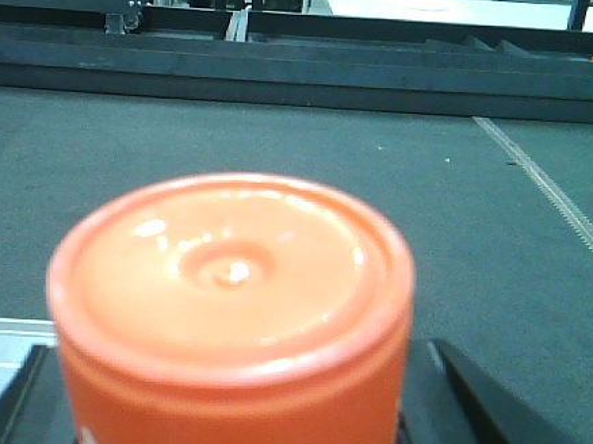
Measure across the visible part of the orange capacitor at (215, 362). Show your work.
Real size ~ 4.0 cm
Edge pixels: (62, 362), (404, 362)
Size in pixels = 404 - 62 = 342 px
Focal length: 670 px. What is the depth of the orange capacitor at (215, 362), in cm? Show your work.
Depth = focal length * real size / size in pixels = 670 * 4.0 / 342 = 7.8 cm
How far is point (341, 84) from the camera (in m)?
1.135
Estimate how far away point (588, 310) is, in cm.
61.9
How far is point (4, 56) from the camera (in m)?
1.145
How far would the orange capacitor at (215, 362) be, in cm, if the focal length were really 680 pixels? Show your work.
Depth = focal length * real size / size in pixels = 680 * 4.0 / 342 = 8.0 cm
